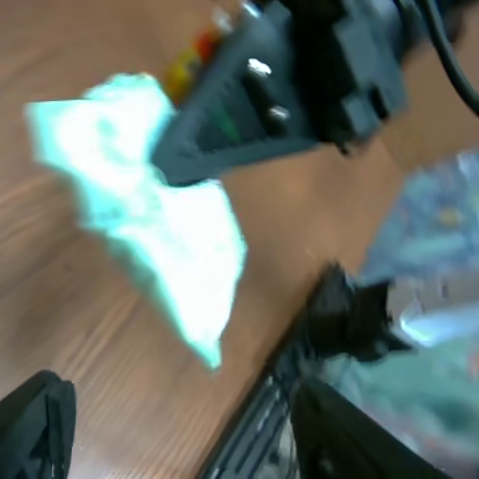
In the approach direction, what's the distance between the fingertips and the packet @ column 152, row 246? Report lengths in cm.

7.8 cm

